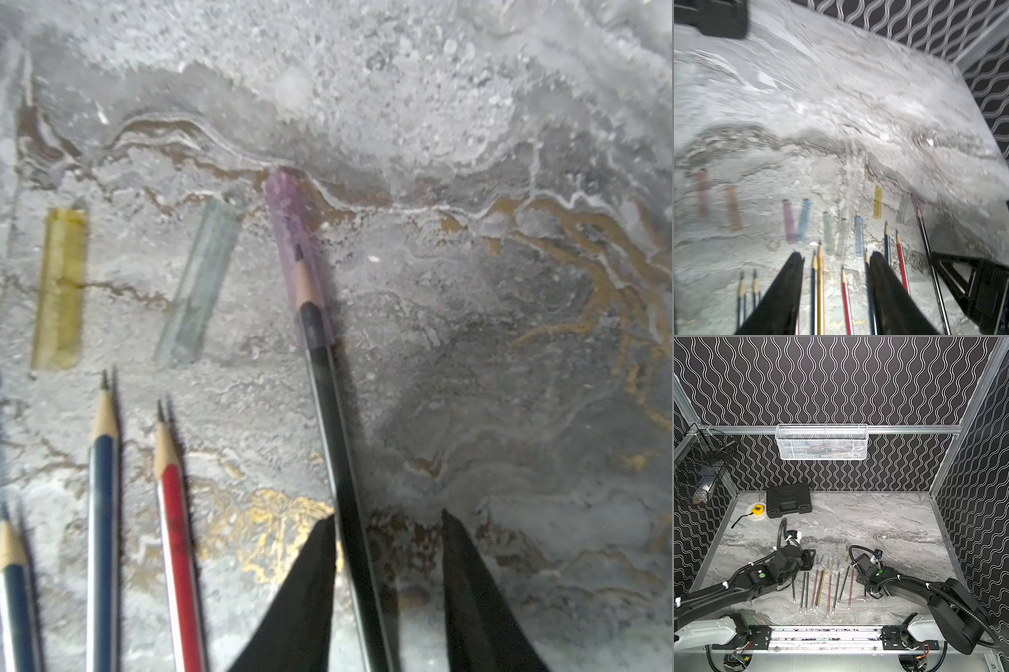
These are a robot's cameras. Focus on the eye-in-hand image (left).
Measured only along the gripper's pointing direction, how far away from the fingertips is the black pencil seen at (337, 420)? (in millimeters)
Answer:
21 mm
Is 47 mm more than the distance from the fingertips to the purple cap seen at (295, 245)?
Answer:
no
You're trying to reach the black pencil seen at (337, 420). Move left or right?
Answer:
left
